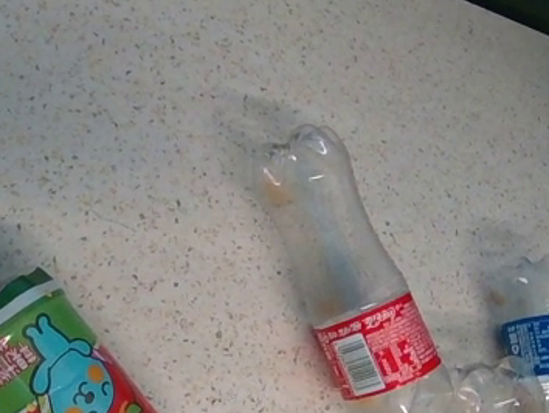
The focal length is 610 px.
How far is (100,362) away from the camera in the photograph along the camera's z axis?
25.0 cm

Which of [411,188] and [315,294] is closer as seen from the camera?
[315,294]

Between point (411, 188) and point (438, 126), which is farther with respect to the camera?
point (438, 126)

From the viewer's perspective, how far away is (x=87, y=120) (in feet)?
1.170

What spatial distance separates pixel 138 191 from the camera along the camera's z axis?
35.7 cm

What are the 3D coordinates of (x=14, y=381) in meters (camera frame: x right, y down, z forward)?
(-0.105, 0.070, 0.227)

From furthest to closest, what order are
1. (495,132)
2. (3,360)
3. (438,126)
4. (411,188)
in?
(495,132) > (438,126) > (411,188) > (3,360)

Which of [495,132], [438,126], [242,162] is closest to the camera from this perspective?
[242,162]

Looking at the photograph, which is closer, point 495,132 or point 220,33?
point 220,33

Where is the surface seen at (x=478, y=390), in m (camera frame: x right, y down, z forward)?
(0.130, 0.119, 0.399)

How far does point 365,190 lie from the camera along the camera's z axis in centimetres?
46.3

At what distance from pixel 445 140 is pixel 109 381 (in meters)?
0.380

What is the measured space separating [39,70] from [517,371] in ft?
1.206

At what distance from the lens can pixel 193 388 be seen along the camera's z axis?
0.330 meters

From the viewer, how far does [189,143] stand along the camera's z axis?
39.1 centimetres

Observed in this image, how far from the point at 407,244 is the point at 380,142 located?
84 millimetres

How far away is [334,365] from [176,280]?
0.106 metres

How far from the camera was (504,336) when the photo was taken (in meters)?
0.468

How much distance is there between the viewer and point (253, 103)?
434 mm

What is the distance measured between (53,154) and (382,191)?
247 mm

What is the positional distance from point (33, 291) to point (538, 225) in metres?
0.462

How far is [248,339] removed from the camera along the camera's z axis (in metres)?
0.361

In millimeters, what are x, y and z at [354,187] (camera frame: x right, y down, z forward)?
(48, -11, 383)
